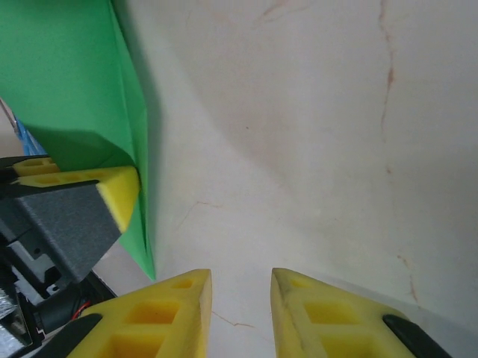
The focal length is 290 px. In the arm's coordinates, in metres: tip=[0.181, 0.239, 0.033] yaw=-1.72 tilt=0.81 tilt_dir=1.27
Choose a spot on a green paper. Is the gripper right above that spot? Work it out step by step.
Green paper: pixel (70, 85)
Where the gripper would land: (289, 252)
Error right in the picture: about -0.116 m
Error up in the picture: about 0.057 m
Picture right, in the arm's axes = (cos(yaw), sin(yaw)) = (cos(-1.72), sin(-1.72)) = (-0.149, -0.989)
Picture up, in the arm's axes = (-sin(yaw), cos(yaw)) = (0.989, -0.149)
Move = error right * picture right + error up * picture up = -0.116 * (-0.149, -0.989) + 0.057 * (0.989, -0.149) = (0.074, 0.106) m
New position = tip + move = (0.181, 0.239) + (0.074, 0.106) = (0.255, 0.345) m
Distance to move = sqrt(0.074^2 + 0.106^2) = 0.129 m
Lined up (within 0.02 m)? 0.129 >= 0.02, so no
